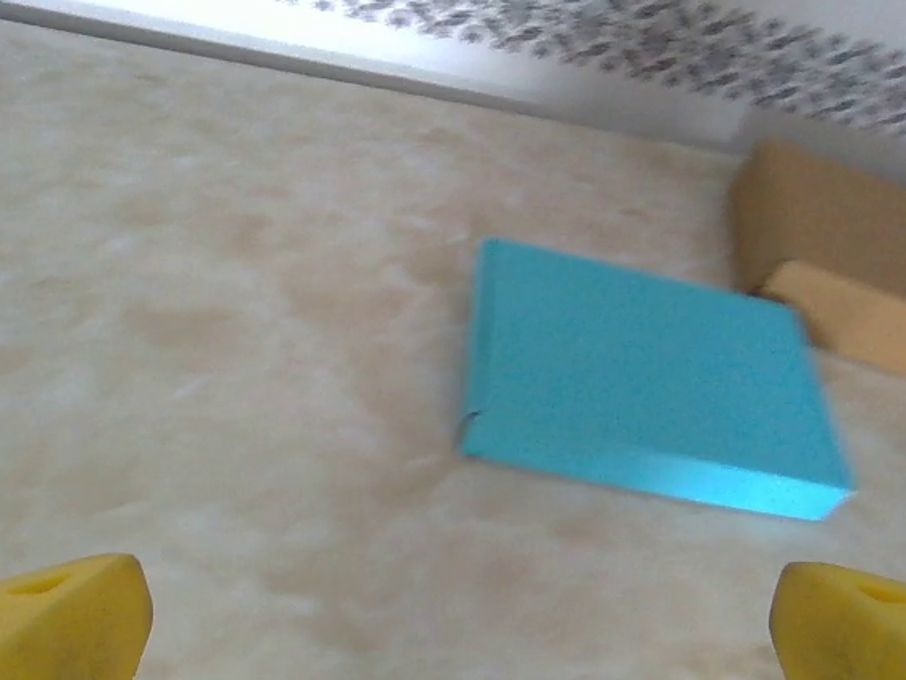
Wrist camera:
(1) How long is the teal box, as best you can tell (cm)?
Solution: 19.8 cm.
